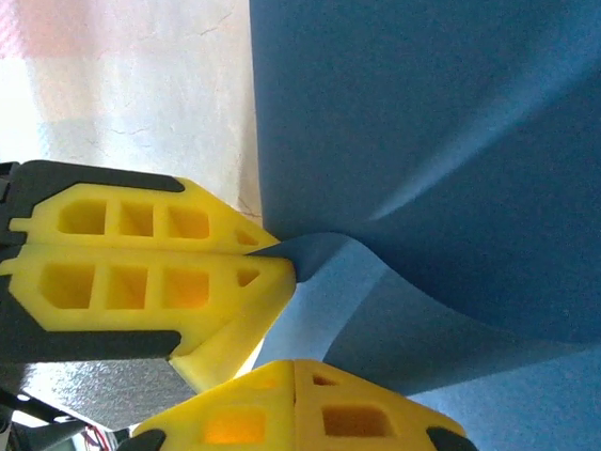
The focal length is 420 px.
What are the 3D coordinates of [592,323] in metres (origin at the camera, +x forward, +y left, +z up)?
(0.065, -0.045, -0.015)

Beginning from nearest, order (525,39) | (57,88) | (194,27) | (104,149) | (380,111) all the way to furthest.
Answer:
1. (525,39)
2. (380,111)
3. (194,27)
4. (104,149)
5. (57,88)

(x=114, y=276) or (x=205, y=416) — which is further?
(x=114, y=276)

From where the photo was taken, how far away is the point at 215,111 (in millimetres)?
127

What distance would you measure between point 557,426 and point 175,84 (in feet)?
0.451

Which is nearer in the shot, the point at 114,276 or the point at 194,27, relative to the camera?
the point at 114,276

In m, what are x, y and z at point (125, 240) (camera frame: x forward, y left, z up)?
(0.096, 0.041, -0.004)

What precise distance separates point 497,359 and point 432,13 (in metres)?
0.060

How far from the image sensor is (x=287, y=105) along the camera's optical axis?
0.103 metres

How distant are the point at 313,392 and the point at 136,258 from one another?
0.049 m

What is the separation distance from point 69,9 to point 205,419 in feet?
0.691

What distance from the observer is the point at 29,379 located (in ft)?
0.259

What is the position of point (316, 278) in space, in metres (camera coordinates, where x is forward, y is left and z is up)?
(0.105, -0.004, -0.013)

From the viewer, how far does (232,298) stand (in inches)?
3.73

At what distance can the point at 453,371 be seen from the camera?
0.081 meters

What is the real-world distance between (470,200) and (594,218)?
19 mm

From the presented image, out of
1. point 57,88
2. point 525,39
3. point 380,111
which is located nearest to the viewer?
point 525,39

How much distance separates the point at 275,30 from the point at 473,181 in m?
0.058

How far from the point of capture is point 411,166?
8.2cm

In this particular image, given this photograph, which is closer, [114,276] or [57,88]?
[114,276]

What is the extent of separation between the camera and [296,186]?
10.8 cm

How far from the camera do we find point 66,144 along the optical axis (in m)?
0.263

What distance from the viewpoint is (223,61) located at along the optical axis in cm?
11.7
